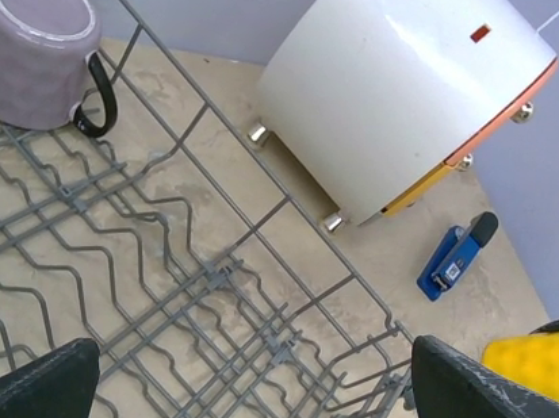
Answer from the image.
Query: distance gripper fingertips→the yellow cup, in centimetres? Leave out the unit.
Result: 35.3
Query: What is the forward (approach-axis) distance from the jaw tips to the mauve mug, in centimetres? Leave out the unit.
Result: 26.6
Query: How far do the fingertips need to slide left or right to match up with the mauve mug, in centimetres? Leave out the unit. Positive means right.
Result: -16.4
